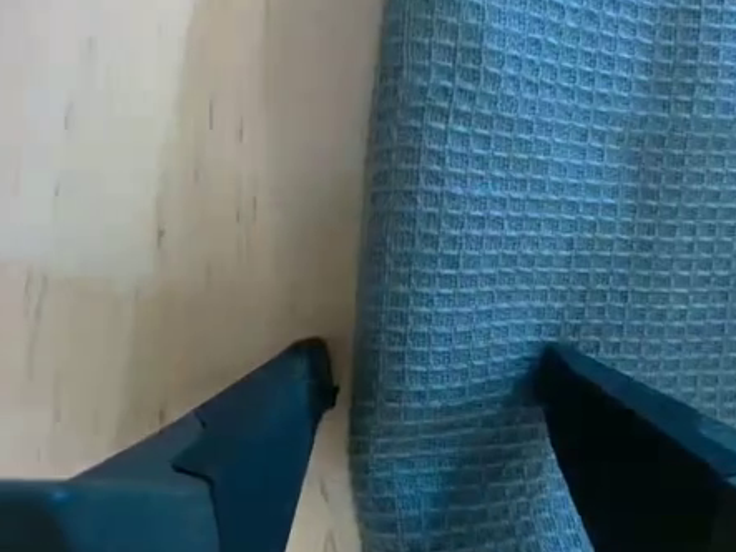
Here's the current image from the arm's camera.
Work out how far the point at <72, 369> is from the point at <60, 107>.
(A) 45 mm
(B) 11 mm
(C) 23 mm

A

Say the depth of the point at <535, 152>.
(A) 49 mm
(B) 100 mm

B

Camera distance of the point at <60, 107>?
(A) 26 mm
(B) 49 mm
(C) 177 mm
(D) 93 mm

D

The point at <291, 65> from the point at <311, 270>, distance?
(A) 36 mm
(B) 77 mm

A

